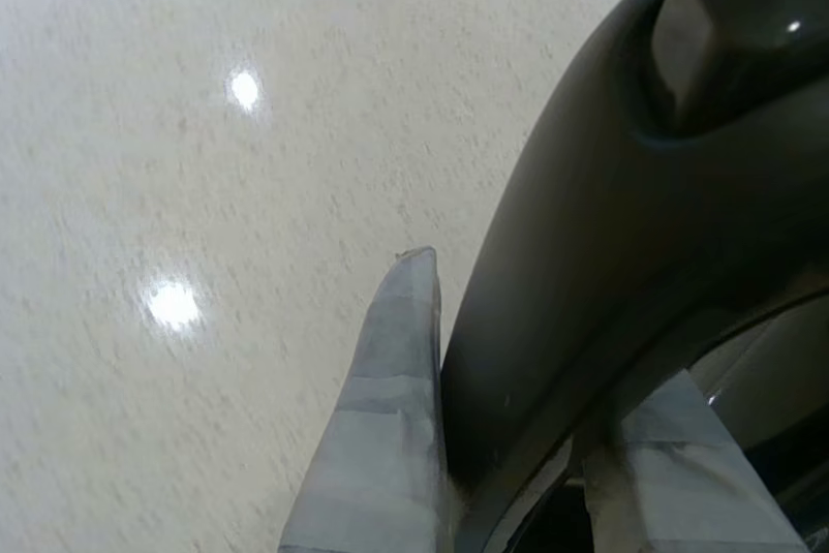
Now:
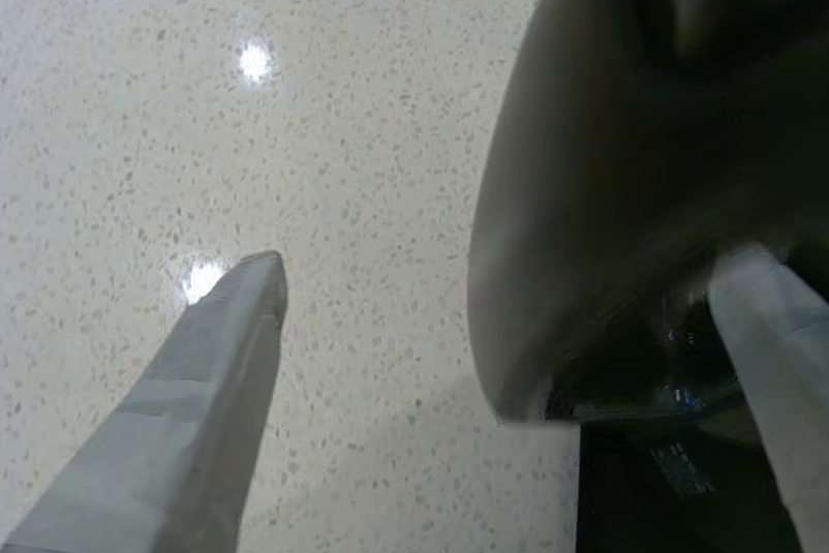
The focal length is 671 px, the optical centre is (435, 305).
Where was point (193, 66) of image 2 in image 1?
[208, 158]
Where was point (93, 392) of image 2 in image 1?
[88, 458]
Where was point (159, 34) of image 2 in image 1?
[179, 124]
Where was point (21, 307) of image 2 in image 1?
[27, 371]
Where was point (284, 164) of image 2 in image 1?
[284, 259]
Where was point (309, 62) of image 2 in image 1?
[314, 165]
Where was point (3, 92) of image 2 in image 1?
[28, 163]
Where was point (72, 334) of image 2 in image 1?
[74, 401]
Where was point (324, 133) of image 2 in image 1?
[322, 233]
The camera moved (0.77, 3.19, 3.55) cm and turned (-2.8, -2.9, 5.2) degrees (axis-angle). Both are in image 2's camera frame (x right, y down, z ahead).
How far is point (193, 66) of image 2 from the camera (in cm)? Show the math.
Match in image 1: (208, 158)
Lens distortion: small
Without the rotation = (208, 158) rotated by (2.8, 2.9, -5.2) degrees = (229, 146)
Parallax in y = 146 - 66 = 80 px
Pixels from centre = 146 - 305 = -159 px
Depth = (focal length × move down - pixels from centre × move ahead) / parallax = (671 × 3.19 - (-159) × 3.55) / 80 = (2140.49 - (-564.45)) / 80 = 2704.94 / 80 = 33.8 cm
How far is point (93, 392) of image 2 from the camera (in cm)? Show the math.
Match in image 1: (88, 458)
Lens distortion: small
Without the rotation = (88, 458) rotated by (2.8, 2.9, -5.2) degrees = (147, 449)
Parallax in y = 449 - 392 = 57 px
Pixels from centre = 449 - 305 = 144 px
Depth = (focal length × move down - pixels from centre × move ahead) / parallax = (671 × 3.19 - 144 × 3.55) / 57 = (2140.49 - 511.2) / 57 = 1629.29 / 57 = 28.6 cm
